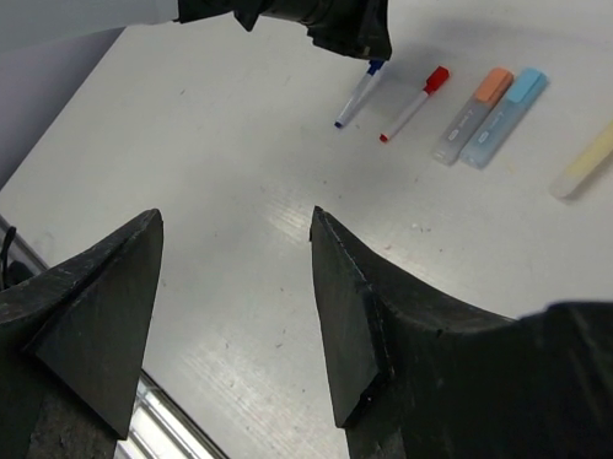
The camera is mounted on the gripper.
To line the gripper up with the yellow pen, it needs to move 30.6cm to the right.
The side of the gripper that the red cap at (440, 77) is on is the right.
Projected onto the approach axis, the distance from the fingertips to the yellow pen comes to 19.4cm.
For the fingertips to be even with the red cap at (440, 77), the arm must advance 32.9cm.
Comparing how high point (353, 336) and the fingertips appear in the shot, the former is lower.
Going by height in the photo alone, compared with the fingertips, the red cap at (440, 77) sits higher.
